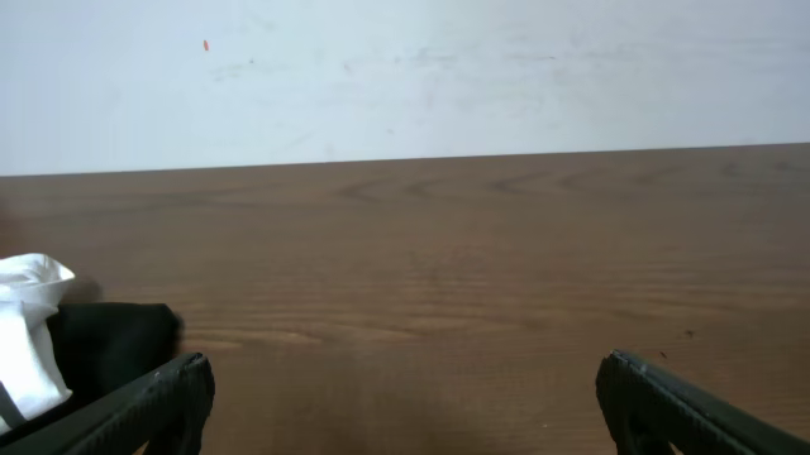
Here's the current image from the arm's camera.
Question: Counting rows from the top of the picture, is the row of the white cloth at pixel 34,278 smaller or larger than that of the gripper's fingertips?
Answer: smaller

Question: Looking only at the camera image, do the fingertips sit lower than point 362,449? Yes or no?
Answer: no

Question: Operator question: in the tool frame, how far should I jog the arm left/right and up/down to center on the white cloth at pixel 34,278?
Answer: 276 mm left; 94 mm down

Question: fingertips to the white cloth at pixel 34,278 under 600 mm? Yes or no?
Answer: yes

